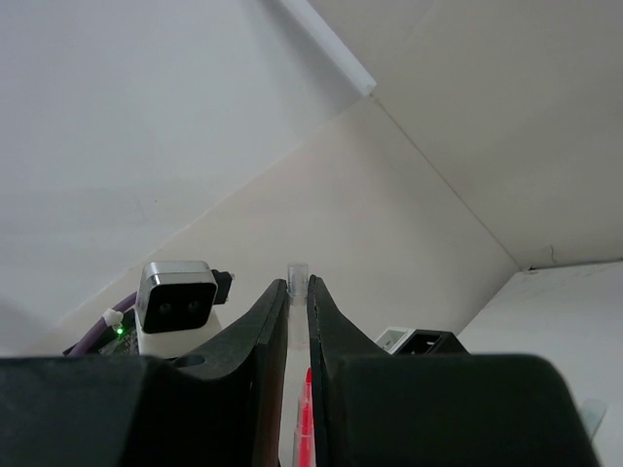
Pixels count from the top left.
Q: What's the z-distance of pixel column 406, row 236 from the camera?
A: ~35.0 in.
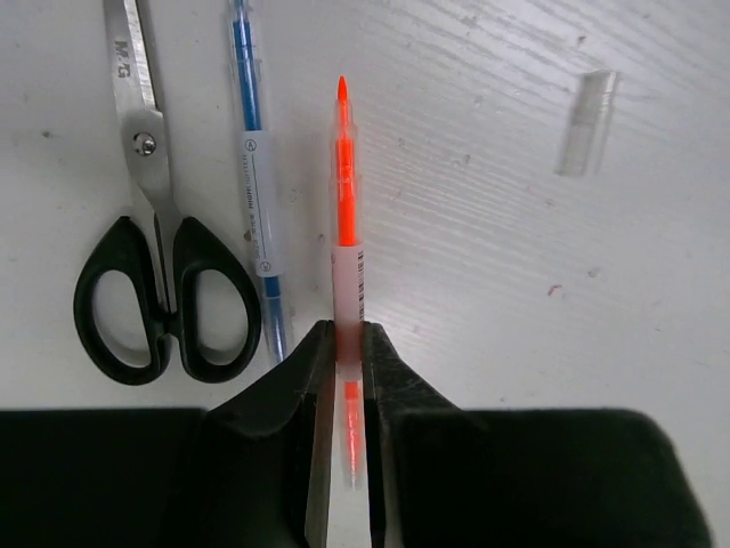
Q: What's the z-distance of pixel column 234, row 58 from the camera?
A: ~5.3 in.
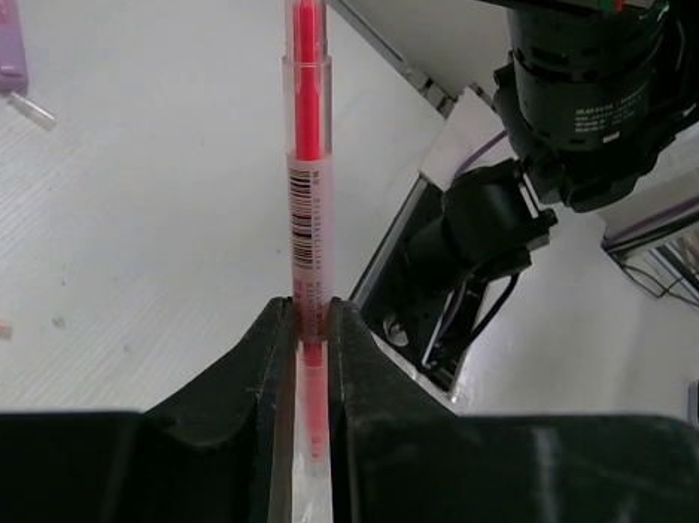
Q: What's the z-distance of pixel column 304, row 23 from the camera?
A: ~4.4 in.
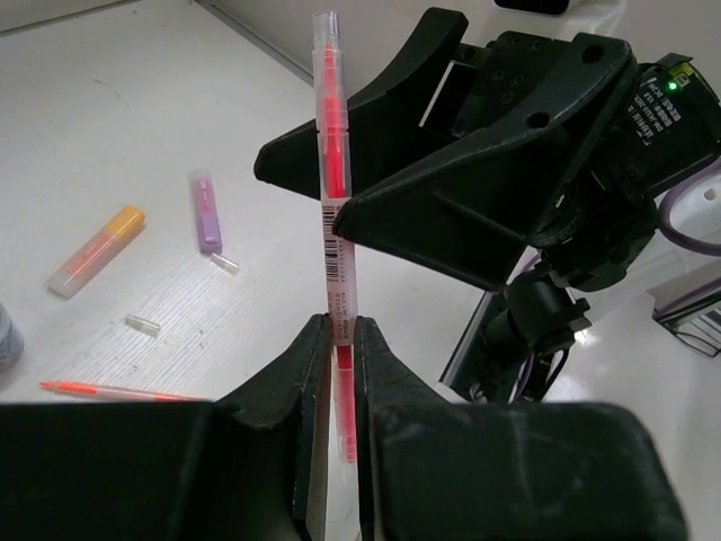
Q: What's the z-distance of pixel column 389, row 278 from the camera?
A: ~22.5 in.
